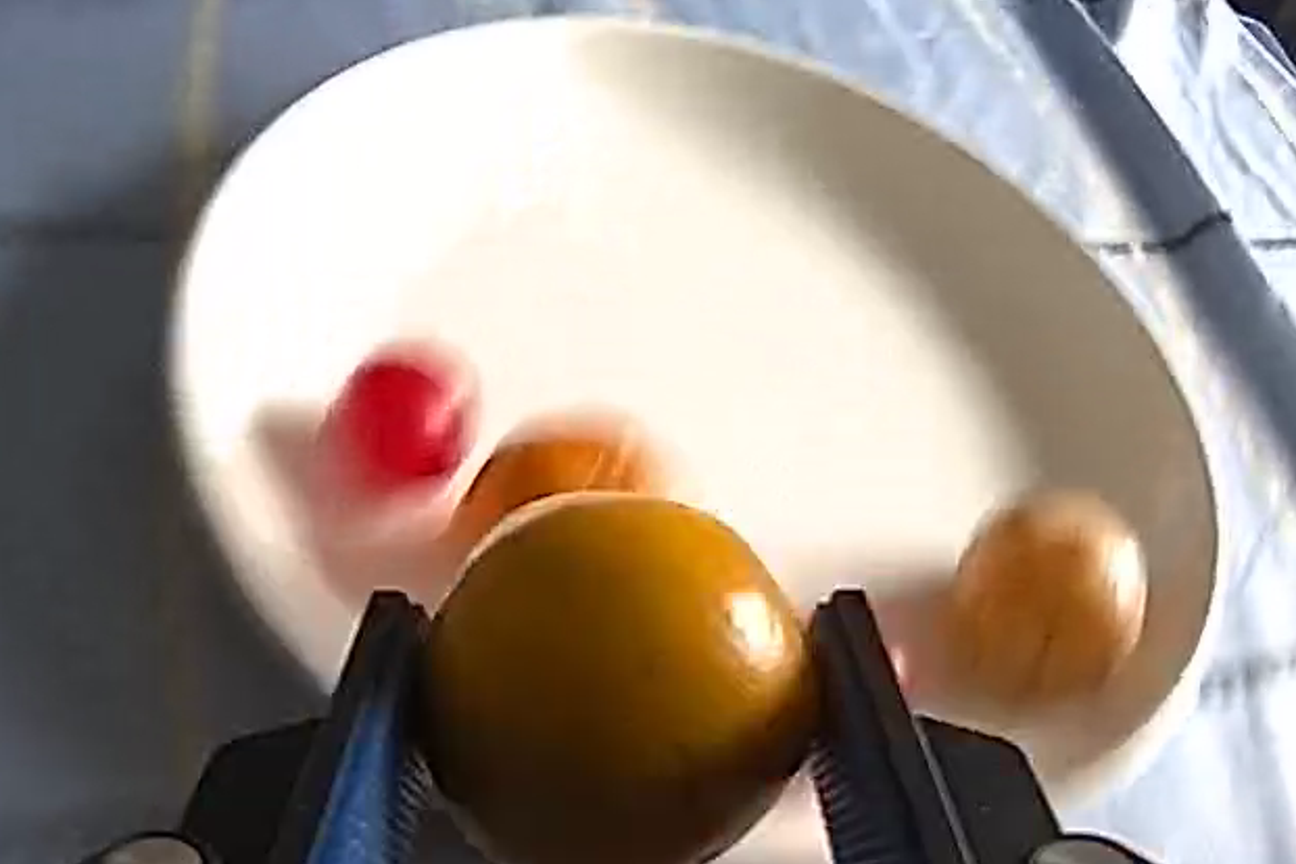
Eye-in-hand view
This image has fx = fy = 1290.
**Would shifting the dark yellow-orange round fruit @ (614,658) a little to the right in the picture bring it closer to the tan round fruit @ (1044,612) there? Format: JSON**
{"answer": "yes"}

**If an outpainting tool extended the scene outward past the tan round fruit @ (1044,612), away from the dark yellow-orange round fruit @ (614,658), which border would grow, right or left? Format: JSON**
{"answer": "right"}

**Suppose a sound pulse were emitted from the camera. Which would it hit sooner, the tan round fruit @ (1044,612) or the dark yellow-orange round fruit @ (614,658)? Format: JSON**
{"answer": "the dark yellow-orange round fruit"}

